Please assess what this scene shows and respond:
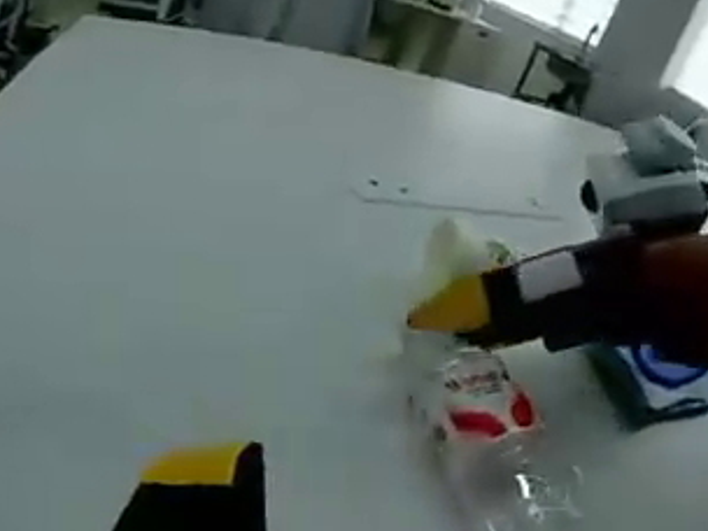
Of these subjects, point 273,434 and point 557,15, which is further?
point 557,15

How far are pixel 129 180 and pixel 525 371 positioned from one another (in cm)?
37.2

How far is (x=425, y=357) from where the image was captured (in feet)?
0.94

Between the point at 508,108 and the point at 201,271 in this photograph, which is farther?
the point at 508,108

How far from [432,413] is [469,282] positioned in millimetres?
75

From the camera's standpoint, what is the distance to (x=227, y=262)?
14.32 inches

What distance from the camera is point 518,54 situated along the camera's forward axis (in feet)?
11.19

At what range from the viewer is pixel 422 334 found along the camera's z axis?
0.30 metres

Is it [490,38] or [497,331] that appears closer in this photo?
[497,331]

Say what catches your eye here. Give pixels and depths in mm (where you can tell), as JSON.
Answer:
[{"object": "blue packet", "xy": [681, 380], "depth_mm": 348}, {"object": "white desk", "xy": [115, 215], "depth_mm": 367}, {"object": "white printed roll", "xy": [466, 245], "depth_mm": 351}, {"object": "clear plastic bottle", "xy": [501, 459]}]

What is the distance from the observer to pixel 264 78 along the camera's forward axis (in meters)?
0.73

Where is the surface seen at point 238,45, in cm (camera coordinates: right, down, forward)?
(-24.5, -39.8, 85.5)

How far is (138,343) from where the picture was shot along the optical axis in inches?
11.03

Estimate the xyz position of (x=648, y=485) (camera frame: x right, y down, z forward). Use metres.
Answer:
(0.184, 0.155, 0.262)

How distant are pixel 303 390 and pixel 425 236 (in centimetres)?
23.3

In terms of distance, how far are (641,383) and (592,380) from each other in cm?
4.1

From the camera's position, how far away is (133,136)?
1.567 ft

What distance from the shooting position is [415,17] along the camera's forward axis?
3.77 metres
